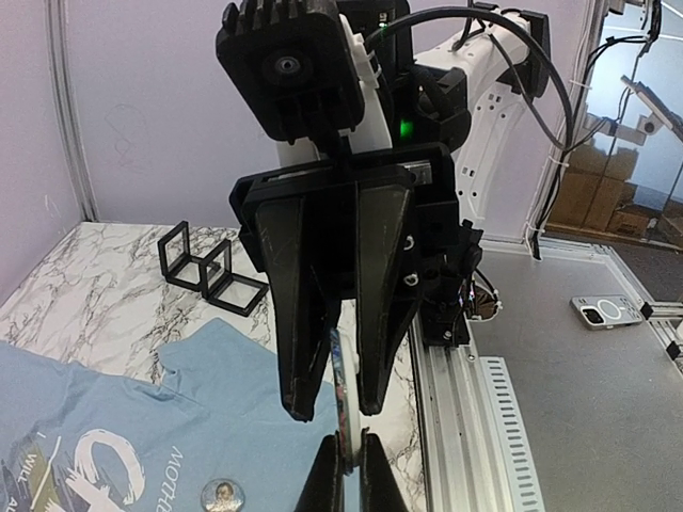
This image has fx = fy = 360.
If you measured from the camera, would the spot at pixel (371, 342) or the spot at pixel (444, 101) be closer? spot at pixel (371, 342)
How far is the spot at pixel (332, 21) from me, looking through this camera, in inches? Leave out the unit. 3.2
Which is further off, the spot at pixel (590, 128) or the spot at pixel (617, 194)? spot at pixel (617, 194)
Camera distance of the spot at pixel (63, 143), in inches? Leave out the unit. 23.2
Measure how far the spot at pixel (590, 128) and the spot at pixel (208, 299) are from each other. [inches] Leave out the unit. 29.3
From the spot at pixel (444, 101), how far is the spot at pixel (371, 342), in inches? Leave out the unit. 7.4
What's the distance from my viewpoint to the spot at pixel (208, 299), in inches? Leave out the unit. 20.0
